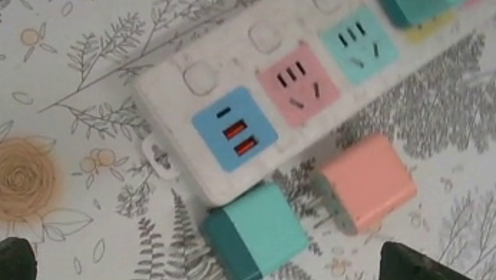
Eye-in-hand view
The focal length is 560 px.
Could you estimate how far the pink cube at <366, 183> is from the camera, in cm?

Depth: 30 cm.

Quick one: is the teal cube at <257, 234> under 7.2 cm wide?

Yep.

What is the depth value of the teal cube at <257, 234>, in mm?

About 287 mm from the camera.

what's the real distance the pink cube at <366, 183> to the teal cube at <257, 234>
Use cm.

I get 7 cm.

